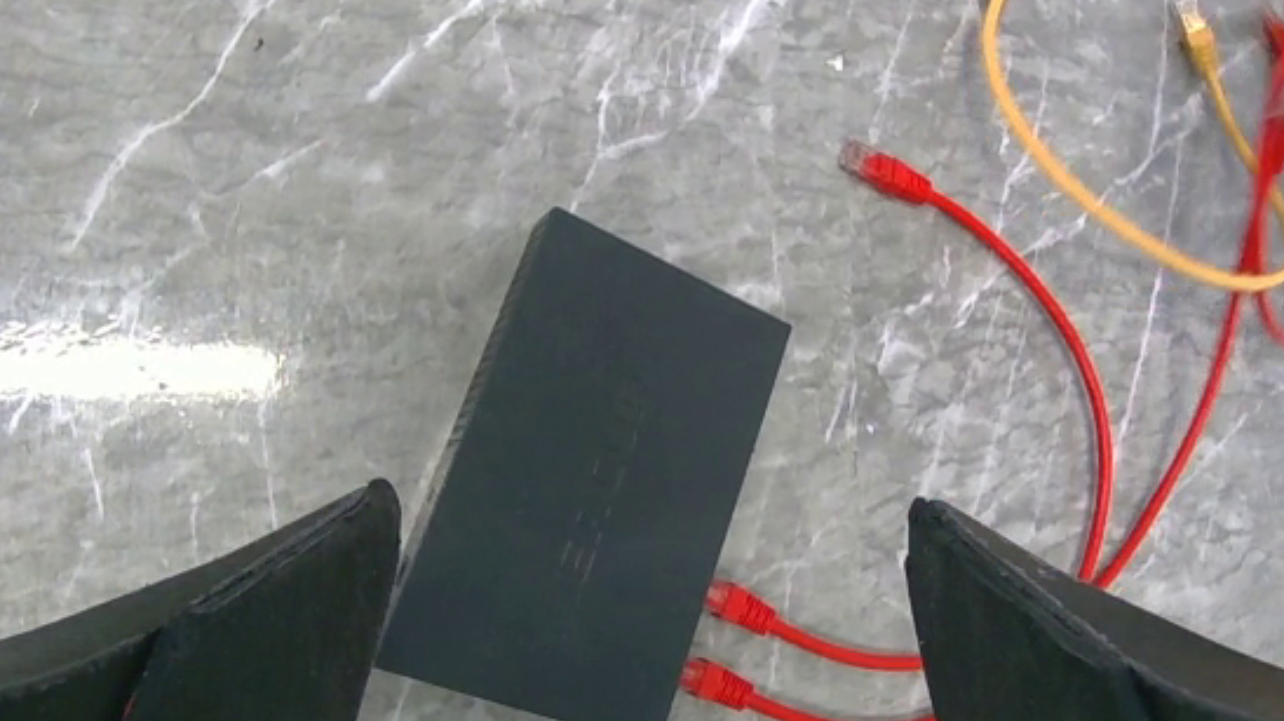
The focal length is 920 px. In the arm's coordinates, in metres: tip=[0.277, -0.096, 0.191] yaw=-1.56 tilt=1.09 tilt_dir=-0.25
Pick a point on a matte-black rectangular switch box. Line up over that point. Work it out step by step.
Matte-black rectangular switch box: pixel (566, 550)
Where the gripper would land: (455, 523)
Gap right in the image ~ 0.037 m
Gap up in the image ~ -0.007 m
Image right, in the arm's axes = (cos(yaw), sin(yaw)) = (cos(-1.56), sin(-1.56)) = (0.011, -1.000)
Image up, in the arm's axes = (-sin(yaw), cos(yaw)) = (1.000, 0.011)
Move = gap right * image right + gap up * image up = 0.037 * (0.011, -1.000) + (-0.007) * (1.000, 0.011) = (-0.007, -0.037) m
New position = tip + move = (0.277, -0.096) + (-0.007, -0.037) = (0.270, -0.133) m
Distance to move = sqrt((-0.007)**2 + (-0.037)**2) = 0.038 m
Lined up already (within 0.02 m)? 0.038 >= 0.02, so no
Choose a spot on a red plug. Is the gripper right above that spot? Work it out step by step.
Red plug: pixel (881, 170)
Where the gripper would land: (455, 523)
Gap right in the image ~ 0.173 m
Gap up in the image ~ 0.151 m
Image right, in the arm's axes = (cos(yaw), sin(yaw)) = (cos(-1.56), sin(-1.56)) = (0.011, -1.000)
Image up, in the arm's axes = (-sin(yaw), cos(yaw)) = (1.000, 0.011)
Move = gap right * image right + gap up * image up = 0.173 * (0.011, -1.000) + 0.151 * (1.000, 0.011) = (0.153, -0.171) m
New position = tip + move = (0.277, -0.096) + (0.153, -0.171) = (0.430, -0.267) m
Distance to move = sqrt(0.153**2 + (-0.171)**2) = 0.229 m
Lined up (within 0.02 m)? 0.229 >= 0.02, so no
